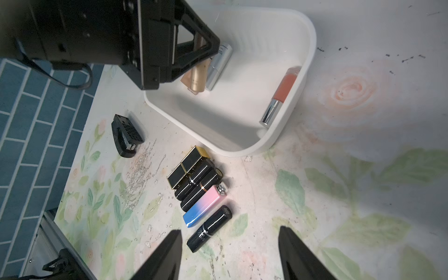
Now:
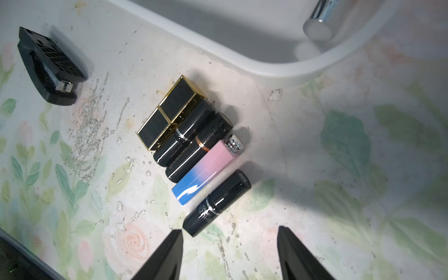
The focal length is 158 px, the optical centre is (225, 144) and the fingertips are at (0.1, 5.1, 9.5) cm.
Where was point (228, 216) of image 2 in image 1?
[218, 240]
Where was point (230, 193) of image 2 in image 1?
[218, 221]
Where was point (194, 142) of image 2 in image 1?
[199, 185]
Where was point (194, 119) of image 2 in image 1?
[200, 171]
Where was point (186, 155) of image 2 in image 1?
[193, 193]
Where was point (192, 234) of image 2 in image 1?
[192, 250]
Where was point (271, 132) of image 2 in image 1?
[246, 181]
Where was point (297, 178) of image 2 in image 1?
[261, 214]
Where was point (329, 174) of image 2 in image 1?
[281, 212]
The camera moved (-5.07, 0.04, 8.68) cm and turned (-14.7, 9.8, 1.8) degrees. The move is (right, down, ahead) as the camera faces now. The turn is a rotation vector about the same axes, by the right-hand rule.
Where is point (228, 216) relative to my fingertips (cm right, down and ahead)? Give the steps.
In image 1: (218, 240)
Lens distortion: small
Corrected for the turn = (218, 240) rotated by (14.7, -9.8, -1.8) degrees = (195, 193)
Shift in x = 195 − 228 = -33 px
Pixels from centre = 195 − 225 = -30 px
Depth = (focal length × move right − pixels from centre × move ahead) / shift = (158 × (-5.07) − (-30) × 8.68) / (-33) = (-801.06 − (-260.4)) / (-33) = -540.66 / (-33) = 16.4 cm
Right of the camera ≈ 0.3 cm
Down from the camera ≈ 6.9 cm
Offset = (right, down, depth) − fingertips = (0.3, 6.9, 16.4) − (0.1, 5.1, 9.5) = (0.2, 1.8, 6.9) cm
Between the fingers? no
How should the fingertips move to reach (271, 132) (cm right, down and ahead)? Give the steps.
In image 1: (246, 181)
Lens distortion: small
Corrected for the turn = (246, 181) rotated by (14.7, -9.8, -1.8) degrees = (219, 139)
Shift in x = 219 − 271 = -52 px
Pixels from centre = 219 − 225 = -6 px
Depth = (focal length × move right − pixels from centre × move ahead) / shift = (158 × (-5.07) − (-6) × 8.68) / (-52) = (-801.06 − (-52.08)) / (-52) = -748.98 / (-52) = 14.4 cm
Right of the camera = (x − centre x) × depth / focal length = (271 − 225) × 14.4 / 158 = 4.2 cm
Down from the camera = (y − centre y) × depth / focal length = (132 − 144) × 14.4 / 158 = -1.1 cm
Offset = (right, down, depth) − fingertips = (4.2, -1.1, 14.4) − (0.1, 5.1, 9.5) = (4.1, -6.2, 4.9) cm
Between the fingers? no
